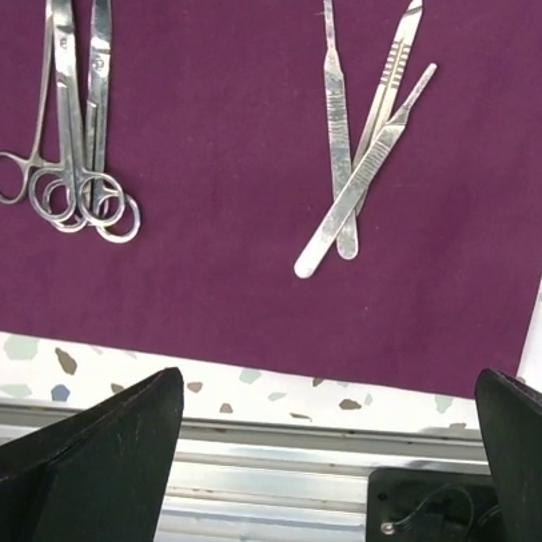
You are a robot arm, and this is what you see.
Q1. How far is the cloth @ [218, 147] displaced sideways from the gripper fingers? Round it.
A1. Just about 0.06 metres left.

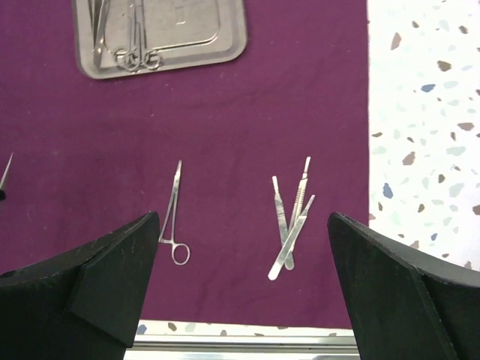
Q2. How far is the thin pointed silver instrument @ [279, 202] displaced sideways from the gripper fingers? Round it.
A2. Just about 0.05 metres right.

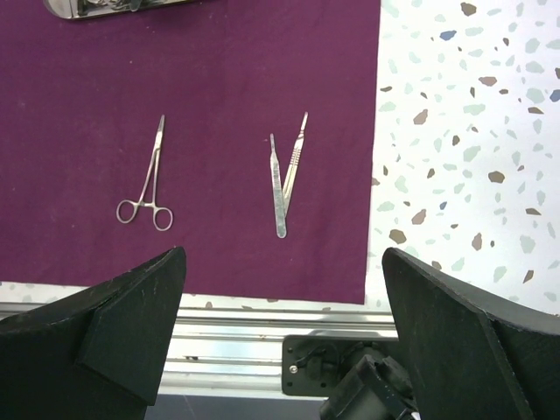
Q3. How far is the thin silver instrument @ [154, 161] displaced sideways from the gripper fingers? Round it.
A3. Just about 0.16 metres left.

